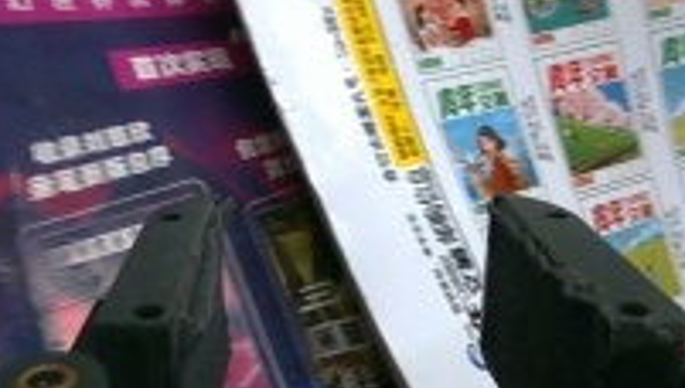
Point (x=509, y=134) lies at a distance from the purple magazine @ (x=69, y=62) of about 4.4 in.
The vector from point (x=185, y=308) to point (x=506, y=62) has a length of 5.7 in.
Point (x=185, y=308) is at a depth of 3.0 in.
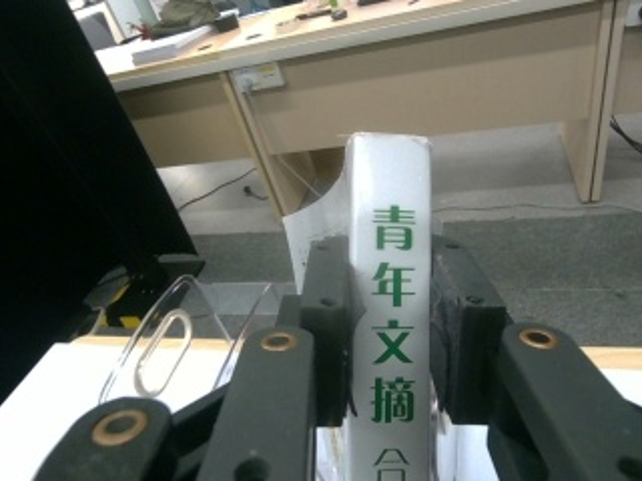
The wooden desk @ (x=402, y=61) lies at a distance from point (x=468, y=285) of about 56.3 in.
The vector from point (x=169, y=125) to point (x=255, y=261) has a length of 25.1 in.
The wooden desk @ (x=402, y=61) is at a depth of 53.8 in.
